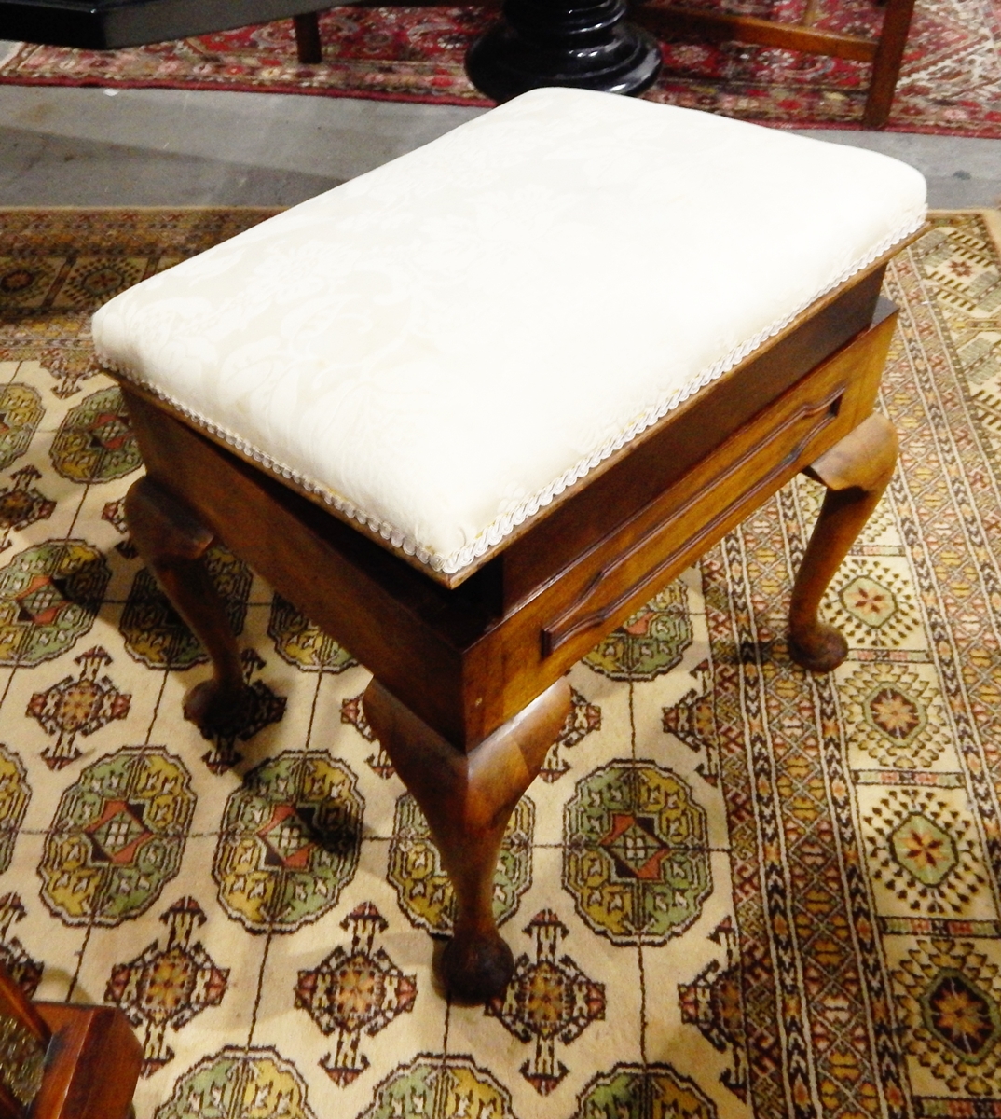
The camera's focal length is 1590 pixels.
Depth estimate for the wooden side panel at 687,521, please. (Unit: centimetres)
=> Its depth is about 119.7 centimetres.
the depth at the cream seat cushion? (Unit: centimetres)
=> Maybe 107.8 centimetres.
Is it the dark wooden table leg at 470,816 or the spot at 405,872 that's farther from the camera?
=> The spot at 405,872 is more distant.
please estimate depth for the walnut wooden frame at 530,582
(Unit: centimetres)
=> Looks like 108.3 centimetres.
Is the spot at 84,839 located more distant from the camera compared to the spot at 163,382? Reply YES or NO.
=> YES
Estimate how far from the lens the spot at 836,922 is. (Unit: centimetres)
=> Its depth is about 138.1 centimetres.
